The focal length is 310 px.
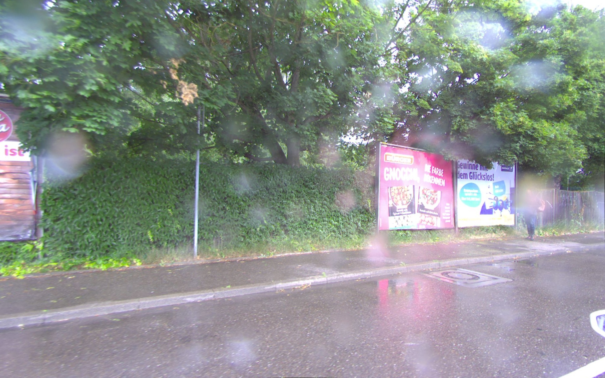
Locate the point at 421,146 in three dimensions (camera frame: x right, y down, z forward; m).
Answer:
(4.07, -1.51, 10.83)

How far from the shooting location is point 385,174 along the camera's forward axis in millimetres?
9909

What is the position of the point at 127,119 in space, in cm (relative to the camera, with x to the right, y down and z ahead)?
(-360, -140, 631)

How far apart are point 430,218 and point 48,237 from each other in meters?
10.6

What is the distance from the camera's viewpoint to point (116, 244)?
6428mm

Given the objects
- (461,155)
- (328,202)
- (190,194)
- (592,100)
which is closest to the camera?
(190,194)

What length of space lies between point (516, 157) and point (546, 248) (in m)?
2.78

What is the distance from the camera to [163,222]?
6789 millimetres

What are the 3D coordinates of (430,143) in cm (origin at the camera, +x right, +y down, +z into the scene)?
(439, -162, 1083)

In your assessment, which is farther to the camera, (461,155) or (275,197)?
(461,155)

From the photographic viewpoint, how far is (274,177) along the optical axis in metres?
8.20

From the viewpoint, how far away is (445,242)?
9.99 metres

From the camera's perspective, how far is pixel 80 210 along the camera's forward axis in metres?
6.15

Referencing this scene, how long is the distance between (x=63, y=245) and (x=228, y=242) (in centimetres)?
318

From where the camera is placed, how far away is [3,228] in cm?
566

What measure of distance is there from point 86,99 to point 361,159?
8689 millimetres

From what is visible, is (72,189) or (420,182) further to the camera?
(420,182)

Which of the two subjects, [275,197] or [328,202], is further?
[328,202]

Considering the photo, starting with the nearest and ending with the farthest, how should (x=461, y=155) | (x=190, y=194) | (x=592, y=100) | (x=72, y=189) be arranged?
(x=72, y=189), (x=190, y=194), (x=461, y=155), (x=592, y=100)

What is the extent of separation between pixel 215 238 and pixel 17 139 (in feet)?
13.5

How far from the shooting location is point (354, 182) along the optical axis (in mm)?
9537

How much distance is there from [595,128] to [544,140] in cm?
761

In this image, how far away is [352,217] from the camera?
30.5 ft
